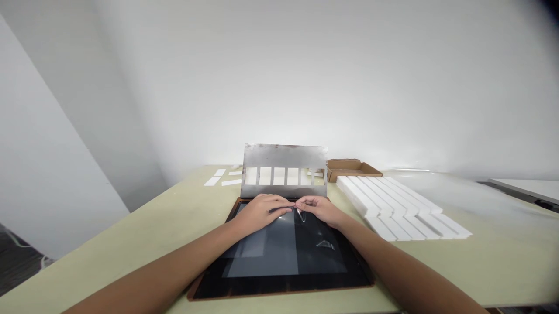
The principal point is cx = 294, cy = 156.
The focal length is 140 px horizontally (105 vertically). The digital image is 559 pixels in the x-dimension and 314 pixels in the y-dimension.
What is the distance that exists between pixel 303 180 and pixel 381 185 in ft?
1.074

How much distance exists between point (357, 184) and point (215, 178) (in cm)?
59.0

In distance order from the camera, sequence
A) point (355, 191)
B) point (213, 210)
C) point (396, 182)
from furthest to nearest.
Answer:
point (396, 182) → point (355, 191) → point (213, 210)

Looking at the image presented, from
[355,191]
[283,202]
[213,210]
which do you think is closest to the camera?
[283,202]

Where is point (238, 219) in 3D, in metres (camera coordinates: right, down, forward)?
(-0.121, 0.181, 0.298)

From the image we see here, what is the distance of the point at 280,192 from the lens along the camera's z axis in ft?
1.509

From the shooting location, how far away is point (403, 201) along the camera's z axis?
1.495 feet

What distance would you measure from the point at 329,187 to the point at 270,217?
1.114ft

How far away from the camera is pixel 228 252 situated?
28.4cm

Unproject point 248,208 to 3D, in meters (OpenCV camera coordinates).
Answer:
(-0.105, 0.159, 0.318)

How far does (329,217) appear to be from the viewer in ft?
1.065

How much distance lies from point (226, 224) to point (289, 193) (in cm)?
21.5

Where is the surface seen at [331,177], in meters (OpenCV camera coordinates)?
(0.164, 0.123, 0.616)

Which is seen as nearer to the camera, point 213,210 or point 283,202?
point 283,202

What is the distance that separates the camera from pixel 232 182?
57.4 cm

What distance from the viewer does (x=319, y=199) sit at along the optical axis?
1.224 ft

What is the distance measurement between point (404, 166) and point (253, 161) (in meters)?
0.879

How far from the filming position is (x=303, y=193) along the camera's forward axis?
0.469 meters

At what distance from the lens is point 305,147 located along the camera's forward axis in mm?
481

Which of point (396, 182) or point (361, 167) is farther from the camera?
point (361, 167)

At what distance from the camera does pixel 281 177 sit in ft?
1.538

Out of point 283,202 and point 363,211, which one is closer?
point 283,202

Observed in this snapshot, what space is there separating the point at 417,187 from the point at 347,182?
0.419 metres
